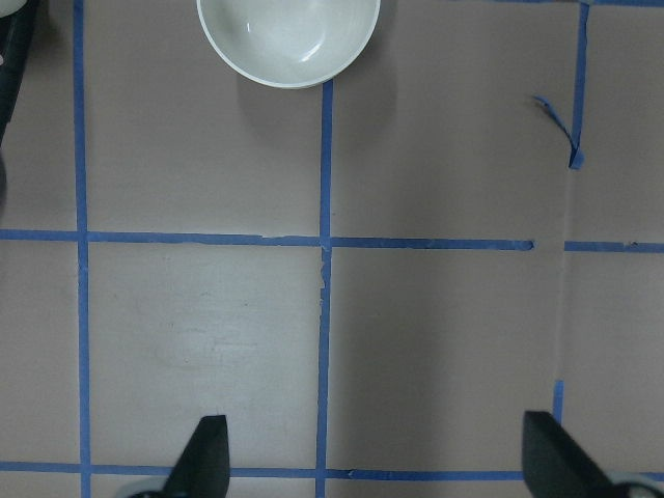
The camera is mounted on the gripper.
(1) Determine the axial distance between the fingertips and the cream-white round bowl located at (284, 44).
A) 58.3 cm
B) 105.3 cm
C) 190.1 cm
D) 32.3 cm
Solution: D)
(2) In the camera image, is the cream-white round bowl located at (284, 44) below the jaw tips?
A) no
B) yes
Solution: A)
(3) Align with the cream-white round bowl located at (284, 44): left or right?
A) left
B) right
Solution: A)
